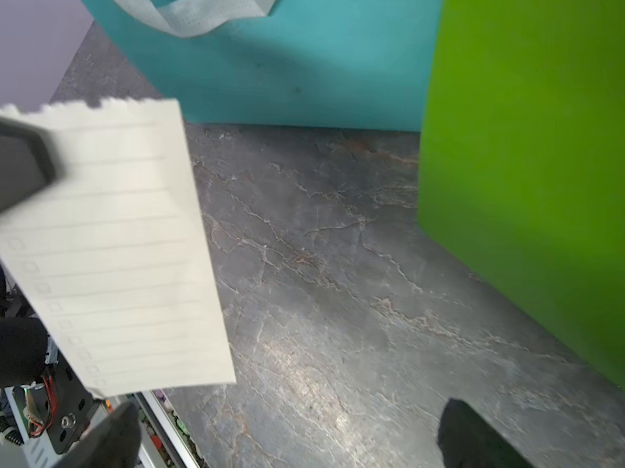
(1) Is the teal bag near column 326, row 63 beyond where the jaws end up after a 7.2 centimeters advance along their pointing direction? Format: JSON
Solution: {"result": true}
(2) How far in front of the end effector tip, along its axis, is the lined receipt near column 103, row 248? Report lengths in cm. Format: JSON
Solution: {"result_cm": 4.0}
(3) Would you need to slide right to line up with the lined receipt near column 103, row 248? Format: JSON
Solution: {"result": false}
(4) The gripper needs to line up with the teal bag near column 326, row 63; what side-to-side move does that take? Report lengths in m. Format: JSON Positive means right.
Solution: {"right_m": 0.020}
